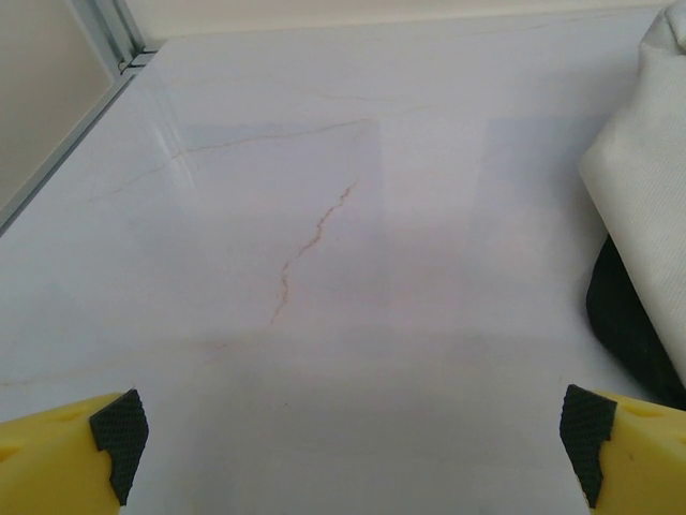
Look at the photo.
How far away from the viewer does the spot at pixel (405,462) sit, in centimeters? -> about 14.7 cm
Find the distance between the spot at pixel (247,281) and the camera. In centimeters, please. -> about 20.7 cm
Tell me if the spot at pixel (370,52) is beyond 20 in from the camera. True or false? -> false
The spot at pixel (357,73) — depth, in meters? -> about 0.328 m
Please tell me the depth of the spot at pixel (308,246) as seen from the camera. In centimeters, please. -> about 21.8 cm
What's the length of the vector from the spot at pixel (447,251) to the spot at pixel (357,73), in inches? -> about 7.5 in
